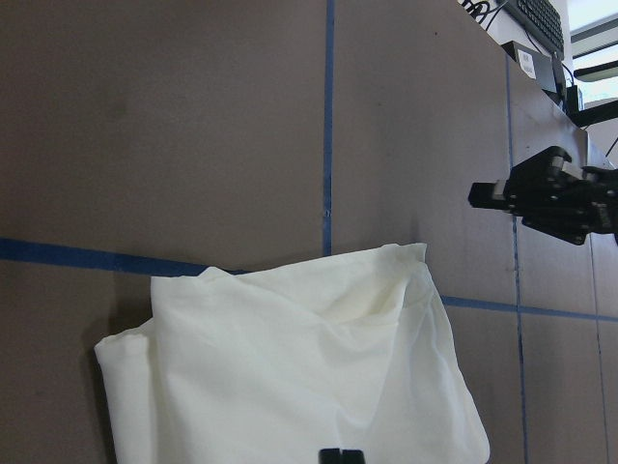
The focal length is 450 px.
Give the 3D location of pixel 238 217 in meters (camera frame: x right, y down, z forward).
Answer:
(-0.049, -0.012, 0.311)

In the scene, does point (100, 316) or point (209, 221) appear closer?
point (100, 316)

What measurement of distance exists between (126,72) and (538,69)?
979 mm

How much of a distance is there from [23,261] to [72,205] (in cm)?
3.7

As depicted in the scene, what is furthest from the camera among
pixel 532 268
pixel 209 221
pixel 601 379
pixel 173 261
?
pixel 601 379

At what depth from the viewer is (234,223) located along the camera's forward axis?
0.308 meters

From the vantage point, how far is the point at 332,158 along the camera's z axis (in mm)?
389

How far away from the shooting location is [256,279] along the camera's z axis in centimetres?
31.1

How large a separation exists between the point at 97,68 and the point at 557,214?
0.377 metres

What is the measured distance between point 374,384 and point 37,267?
25.8 centimetres

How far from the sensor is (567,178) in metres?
0.384

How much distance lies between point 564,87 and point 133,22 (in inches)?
47.10

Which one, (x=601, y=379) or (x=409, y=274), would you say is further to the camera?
(x=601, y=379)

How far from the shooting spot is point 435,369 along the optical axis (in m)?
0.441

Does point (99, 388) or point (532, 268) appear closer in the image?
point (99, 388)

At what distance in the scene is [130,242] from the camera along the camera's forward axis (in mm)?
256

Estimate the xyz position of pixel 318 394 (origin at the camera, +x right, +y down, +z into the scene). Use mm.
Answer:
(6, 110, 310)

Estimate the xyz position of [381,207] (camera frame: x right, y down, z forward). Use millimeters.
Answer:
(70, -26, 433)

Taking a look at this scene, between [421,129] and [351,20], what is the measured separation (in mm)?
142

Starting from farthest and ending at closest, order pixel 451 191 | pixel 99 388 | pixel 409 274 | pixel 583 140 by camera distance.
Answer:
1. pixel 583 140
2. pixel 451 191
3. pixel 409 274
4. pixel 99 388

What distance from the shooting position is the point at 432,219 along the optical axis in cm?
49.7

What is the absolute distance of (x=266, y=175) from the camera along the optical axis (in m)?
0.333

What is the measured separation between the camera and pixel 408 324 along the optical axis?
43.2 centimetres
